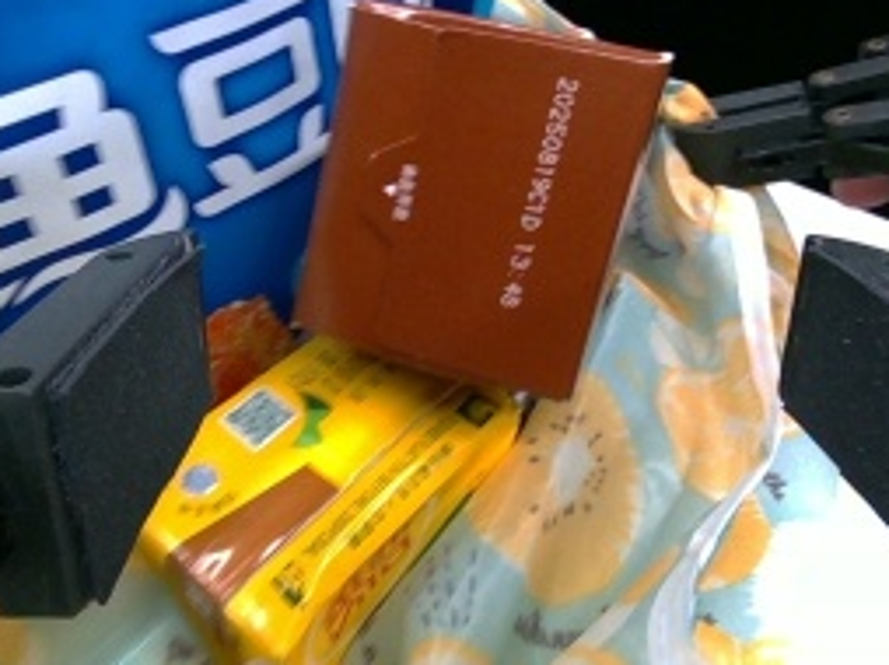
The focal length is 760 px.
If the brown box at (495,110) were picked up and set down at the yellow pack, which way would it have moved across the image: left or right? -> Left
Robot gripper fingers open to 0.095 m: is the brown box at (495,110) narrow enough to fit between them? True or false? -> True
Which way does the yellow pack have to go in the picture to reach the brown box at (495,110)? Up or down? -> Up
